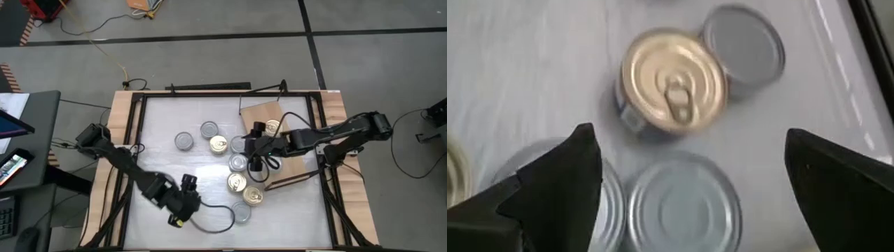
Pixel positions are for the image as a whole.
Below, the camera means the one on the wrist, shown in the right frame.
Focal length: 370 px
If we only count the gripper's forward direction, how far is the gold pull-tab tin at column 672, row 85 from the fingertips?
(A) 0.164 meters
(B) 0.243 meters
(A)
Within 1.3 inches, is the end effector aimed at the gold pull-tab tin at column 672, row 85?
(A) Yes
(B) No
(B)
